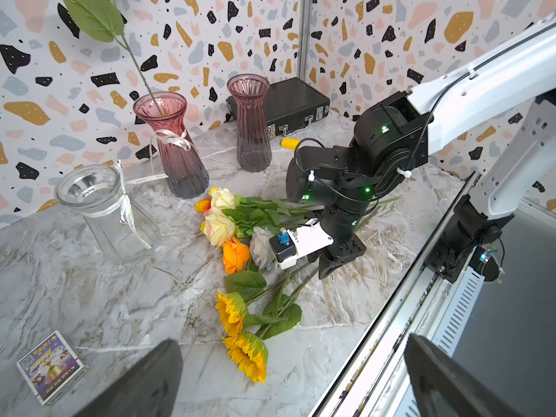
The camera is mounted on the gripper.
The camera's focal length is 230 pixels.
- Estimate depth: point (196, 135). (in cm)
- 81 cm
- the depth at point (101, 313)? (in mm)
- 451 mm
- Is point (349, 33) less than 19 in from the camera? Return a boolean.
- False
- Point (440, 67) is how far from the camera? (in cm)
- 65 cm
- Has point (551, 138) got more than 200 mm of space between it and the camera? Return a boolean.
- True
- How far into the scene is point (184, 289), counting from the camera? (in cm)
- 48 cm
